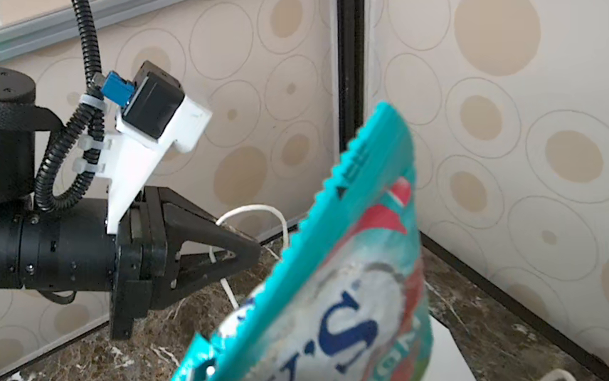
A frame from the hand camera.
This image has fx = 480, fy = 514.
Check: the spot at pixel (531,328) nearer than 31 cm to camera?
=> No.
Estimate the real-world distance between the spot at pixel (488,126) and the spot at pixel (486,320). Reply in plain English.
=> Just about 23.5 cm.
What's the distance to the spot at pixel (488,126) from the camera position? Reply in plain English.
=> The depth is 68.9 cm.
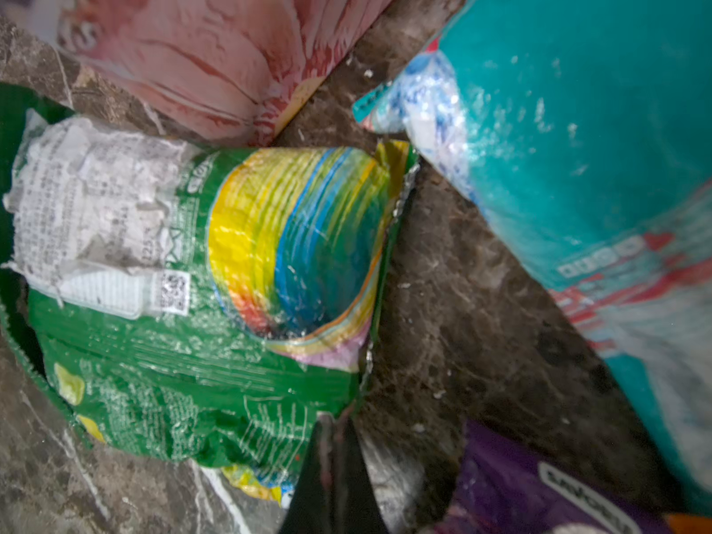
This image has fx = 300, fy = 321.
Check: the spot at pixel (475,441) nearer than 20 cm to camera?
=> Yes.
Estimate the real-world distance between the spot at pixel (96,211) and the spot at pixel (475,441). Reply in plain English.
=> Just about 12.1 cm.
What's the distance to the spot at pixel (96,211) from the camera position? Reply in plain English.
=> The depth is 7.5 cm.
